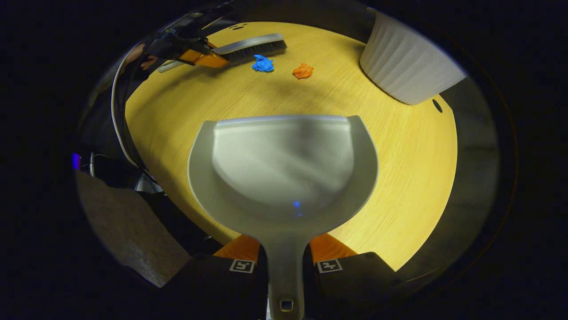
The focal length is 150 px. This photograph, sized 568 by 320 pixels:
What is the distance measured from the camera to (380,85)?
19.3cm

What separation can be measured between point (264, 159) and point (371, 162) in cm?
12.7

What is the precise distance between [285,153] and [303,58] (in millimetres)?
248

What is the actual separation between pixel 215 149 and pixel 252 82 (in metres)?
0.155

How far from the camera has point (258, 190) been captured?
0.168 metres

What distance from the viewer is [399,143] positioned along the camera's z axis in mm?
189

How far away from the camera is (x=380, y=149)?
0.624 feet

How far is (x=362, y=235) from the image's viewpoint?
0.562ft

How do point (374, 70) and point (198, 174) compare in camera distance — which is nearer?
point (198, 174)

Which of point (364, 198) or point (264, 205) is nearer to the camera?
point (364, 198)

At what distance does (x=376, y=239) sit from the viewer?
0.166 m

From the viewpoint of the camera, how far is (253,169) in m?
0.174

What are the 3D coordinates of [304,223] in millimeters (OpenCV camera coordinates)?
(20, 69, 131)

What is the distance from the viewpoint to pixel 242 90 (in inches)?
8.49

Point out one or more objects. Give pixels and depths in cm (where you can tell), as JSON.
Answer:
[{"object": "broom", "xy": [248, 47]}, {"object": "dustpan", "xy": [284, 168], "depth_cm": 17.4}, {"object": "blue paper wad", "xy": [263, 63], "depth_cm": 20.1}, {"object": "orange paper wad", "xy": [303, 70], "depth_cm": 20.2}, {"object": "garbage bin", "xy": [408, 66]}]

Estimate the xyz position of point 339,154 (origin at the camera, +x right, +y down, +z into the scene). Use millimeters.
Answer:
(70, -13, 172)

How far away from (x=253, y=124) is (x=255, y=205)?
0.379ft

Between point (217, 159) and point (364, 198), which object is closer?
point (364, 198)
